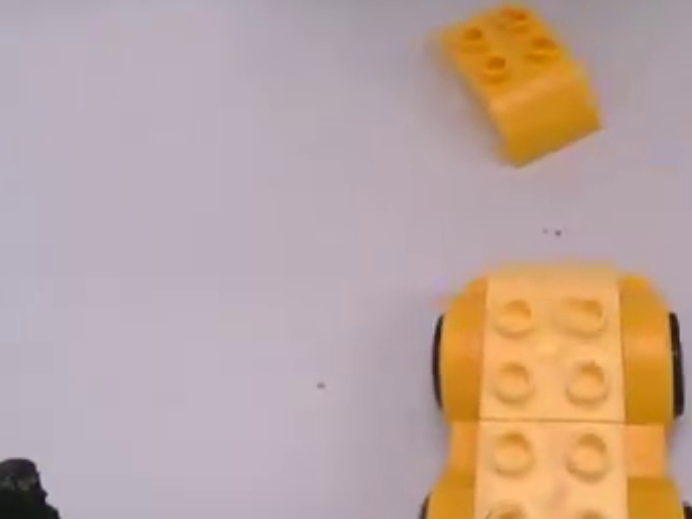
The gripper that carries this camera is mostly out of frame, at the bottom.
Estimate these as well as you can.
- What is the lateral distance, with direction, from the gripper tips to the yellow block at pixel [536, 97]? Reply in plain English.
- Roughly 3.2 cm right for the yellow block at pixel [536, 97].
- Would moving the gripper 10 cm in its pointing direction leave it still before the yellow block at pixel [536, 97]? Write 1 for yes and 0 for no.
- 1
